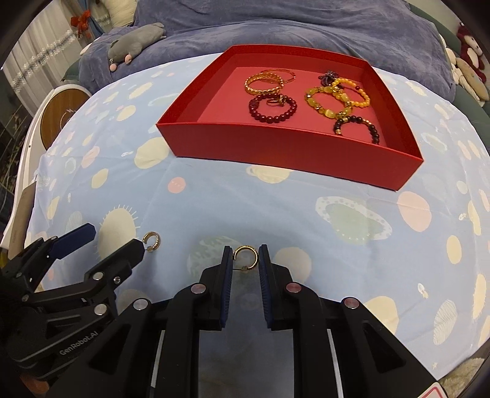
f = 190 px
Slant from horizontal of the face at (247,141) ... 89 degrees
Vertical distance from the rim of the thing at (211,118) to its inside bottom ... 4.9 cm
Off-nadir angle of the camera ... 29 degrees
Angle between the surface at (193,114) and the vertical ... 3 degrees
